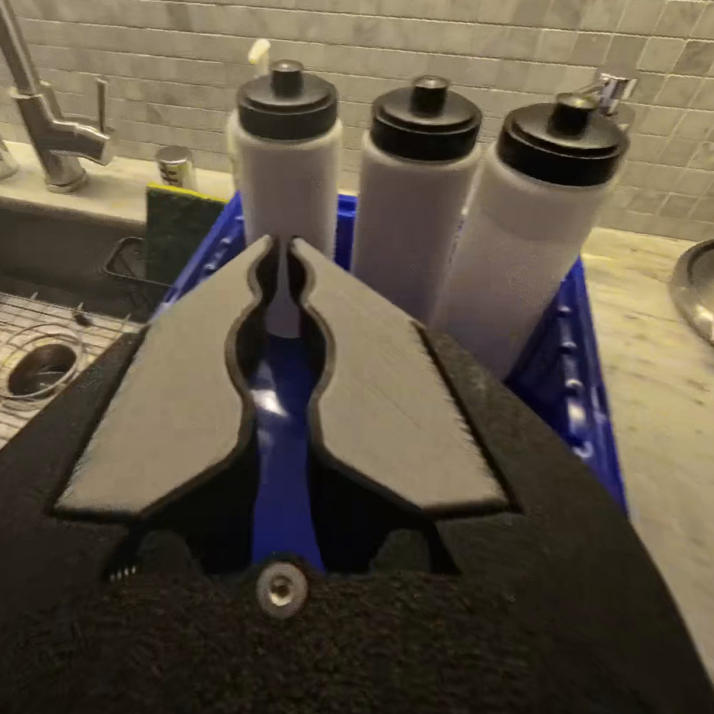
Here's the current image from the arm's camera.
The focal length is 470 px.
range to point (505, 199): 27.5 cm
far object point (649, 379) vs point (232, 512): point (649, 379)
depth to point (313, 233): 32.8 cm
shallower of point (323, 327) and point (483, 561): point (483, 561)
